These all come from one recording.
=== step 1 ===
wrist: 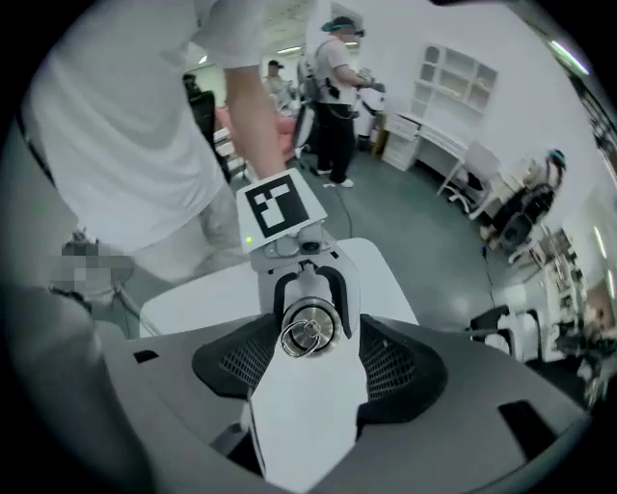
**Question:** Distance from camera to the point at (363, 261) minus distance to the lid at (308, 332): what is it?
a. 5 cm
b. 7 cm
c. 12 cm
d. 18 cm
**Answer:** d. 18 cm

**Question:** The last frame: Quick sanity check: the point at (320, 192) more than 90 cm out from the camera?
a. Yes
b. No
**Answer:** a. Yes

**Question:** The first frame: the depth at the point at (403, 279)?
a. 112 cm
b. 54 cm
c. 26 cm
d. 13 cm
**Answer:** a. 112 cm

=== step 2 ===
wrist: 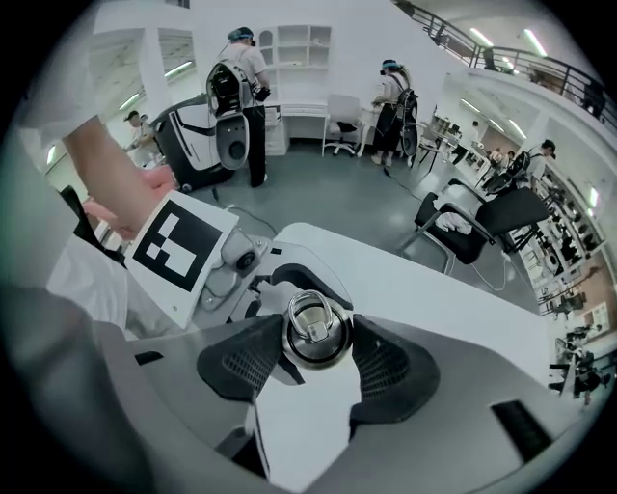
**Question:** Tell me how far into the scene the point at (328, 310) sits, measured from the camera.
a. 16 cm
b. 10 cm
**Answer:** b. 10 cm

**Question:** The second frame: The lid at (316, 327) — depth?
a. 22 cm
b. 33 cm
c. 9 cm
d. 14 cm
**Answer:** c. 9 cm

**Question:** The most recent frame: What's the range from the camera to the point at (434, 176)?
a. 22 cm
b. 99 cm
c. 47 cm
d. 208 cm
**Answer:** d. 208 cm

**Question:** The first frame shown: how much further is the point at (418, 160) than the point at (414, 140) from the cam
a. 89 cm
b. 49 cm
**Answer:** b. 49 cm

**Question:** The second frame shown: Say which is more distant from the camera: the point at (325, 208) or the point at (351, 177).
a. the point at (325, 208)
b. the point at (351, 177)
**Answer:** b. the point at (351, 177)

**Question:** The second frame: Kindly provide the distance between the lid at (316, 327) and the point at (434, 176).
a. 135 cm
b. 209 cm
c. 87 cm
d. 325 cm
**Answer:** d. 325 cm

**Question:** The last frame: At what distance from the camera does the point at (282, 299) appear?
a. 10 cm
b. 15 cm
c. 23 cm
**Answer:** c. 23 cm

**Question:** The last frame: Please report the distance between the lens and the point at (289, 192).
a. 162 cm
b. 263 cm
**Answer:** a. 162 cm

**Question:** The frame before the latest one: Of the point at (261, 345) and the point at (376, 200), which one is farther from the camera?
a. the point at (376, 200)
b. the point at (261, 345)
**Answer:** a. the point at (376, 200)

